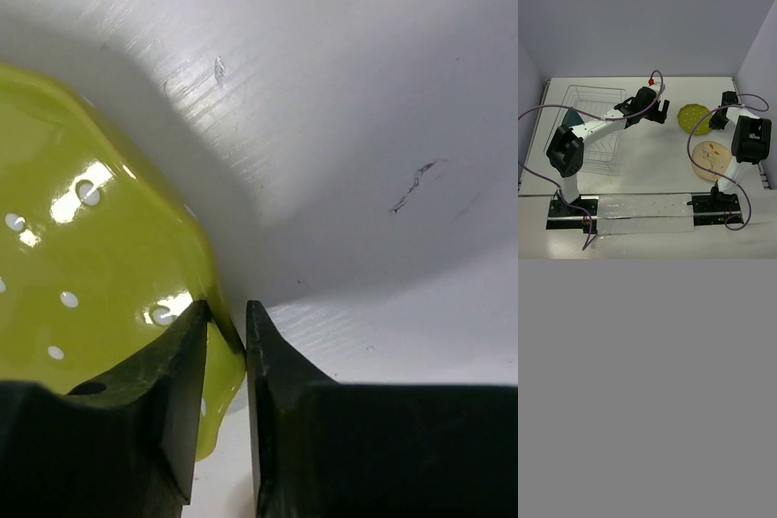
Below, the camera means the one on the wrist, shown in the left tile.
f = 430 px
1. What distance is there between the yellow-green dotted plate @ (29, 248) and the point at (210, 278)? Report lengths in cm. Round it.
Roughly 7 centimeters.
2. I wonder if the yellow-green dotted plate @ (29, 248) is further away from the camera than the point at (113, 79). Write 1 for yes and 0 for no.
1
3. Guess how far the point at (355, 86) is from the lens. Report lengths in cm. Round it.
Roughly 11 centimeters.
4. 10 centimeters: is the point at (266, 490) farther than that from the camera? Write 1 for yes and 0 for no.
0
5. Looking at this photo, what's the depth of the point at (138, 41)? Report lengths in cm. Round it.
Roughly 11 centimeters.
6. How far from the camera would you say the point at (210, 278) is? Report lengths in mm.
Roughly 140 millimeters.
